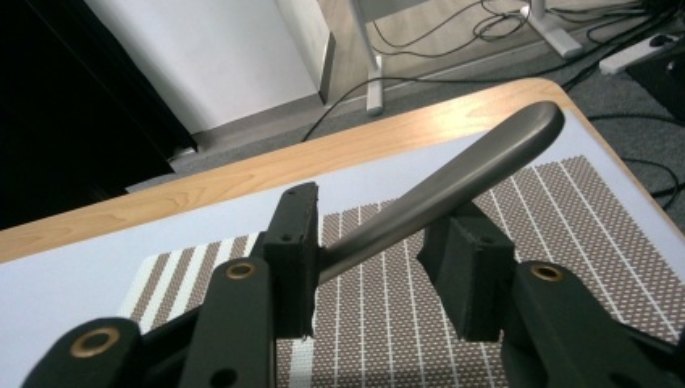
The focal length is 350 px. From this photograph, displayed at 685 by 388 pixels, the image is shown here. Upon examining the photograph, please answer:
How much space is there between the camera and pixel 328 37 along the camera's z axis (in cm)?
215.4

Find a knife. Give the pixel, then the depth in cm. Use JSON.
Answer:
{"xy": [453, 189], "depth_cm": 8.1}

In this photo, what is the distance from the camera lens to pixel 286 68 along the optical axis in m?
1.64

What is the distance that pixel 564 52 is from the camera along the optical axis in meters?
1.30

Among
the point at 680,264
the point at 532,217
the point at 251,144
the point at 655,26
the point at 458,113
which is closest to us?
the point at 680,264

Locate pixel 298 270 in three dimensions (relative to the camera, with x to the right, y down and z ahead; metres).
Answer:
(-0.010, 0.017, 0.078)

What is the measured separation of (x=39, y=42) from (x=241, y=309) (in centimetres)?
144.3

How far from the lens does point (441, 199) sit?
83mm

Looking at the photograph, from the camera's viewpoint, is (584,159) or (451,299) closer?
(451,299)

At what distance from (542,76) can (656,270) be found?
1390mm

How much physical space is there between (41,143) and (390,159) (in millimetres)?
1563

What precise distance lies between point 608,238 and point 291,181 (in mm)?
226

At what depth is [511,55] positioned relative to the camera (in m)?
1.45

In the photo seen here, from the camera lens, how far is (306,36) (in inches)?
68.10

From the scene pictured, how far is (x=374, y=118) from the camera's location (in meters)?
1.50

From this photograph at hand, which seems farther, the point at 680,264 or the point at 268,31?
the point at 268,31

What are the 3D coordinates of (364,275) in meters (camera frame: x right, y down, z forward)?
(0.012, 0.044, 0.189)

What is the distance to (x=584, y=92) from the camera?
1.20 meters
